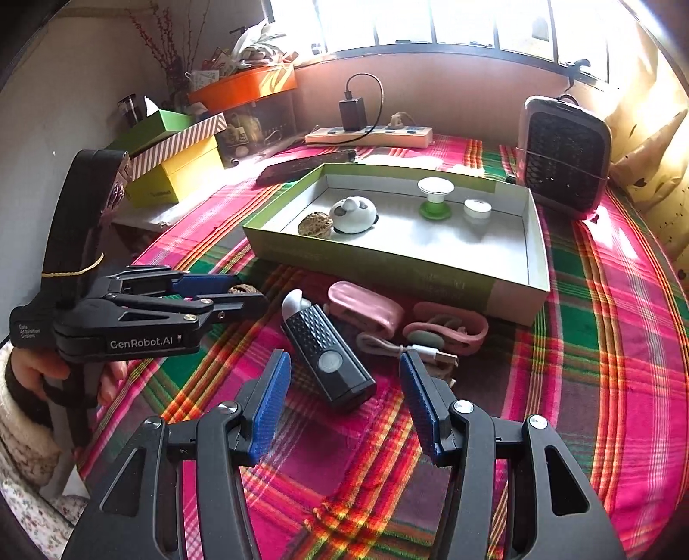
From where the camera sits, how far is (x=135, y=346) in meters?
0.092

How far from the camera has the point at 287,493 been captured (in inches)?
4.12

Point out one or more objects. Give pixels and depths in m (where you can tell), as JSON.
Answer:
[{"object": "power strip", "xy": [370, 136], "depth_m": 0.429}, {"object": "walnut", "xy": [241, 290]}, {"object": "coiled white cable", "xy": [426, 353]}, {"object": "small heater", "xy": [564, 155]}]

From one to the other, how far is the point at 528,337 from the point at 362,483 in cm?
13.4

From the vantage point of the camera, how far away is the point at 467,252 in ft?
0.660

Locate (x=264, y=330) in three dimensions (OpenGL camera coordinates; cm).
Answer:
(-5.5, -2.9, -18.3)

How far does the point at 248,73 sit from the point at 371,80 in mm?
283

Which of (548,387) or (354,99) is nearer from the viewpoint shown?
(548,387)

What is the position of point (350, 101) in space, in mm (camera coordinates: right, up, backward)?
(16, 356, -413)

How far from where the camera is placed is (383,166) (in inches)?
10.47

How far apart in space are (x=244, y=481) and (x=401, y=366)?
0.349 feet

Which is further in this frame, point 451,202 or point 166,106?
point 166,106

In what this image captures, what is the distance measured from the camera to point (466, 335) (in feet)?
0.440

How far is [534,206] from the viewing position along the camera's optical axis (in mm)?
177

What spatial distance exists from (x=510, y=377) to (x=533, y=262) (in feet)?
0.312

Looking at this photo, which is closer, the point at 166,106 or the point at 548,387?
the point at 548,387

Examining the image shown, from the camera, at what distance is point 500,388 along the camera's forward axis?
0.125m

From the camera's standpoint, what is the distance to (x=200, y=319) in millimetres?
126
